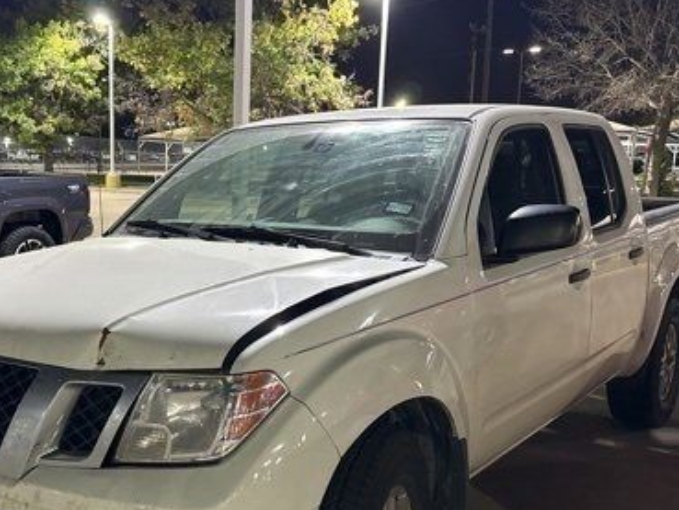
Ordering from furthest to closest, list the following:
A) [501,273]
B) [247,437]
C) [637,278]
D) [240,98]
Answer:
[240,98] > [637,278] > [501,273] > [247,437]

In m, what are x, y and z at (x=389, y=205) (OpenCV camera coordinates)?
(0.18, -0.18, 3.40)

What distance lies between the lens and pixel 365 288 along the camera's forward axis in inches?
107

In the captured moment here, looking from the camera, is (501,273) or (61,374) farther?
(501,273)

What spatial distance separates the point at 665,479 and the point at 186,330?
3328mm

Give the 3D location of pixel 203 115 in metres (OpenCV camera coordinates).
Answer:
(-3.95, -4.04, 26.67)

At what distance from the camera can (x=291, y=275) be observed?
2.82 metres

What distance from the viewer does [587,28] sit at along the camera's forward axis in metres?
26.8

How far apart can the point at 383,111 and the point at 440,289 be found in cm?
131

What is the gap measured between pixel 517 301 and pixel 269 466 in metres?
1.59

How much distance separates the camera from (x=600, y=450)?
5.19 m

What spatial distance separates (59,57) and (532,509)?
33972 millimetres

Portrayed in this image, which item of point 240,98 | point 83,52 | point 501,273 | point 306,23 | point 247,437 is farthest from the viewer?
point 83,52

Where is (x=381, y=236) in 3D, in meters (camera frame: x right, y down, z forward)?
(0.14, -0.06, 3.26)

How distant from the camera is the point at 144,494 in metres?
2.11

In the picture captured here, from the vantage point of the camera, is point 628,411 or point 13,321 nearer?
point 13,321

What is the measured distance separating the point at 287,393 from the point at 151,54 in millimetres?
25461

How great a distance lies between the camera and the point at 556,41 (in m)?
27.3

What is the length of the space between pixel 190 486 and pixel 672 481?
336 centimetres

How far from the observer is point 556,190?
4.20 meters

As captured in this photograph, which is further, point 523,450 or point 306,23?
point 306,23

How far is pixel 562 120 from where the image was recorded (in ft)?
14.6

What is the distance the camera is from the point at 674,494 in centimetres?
457
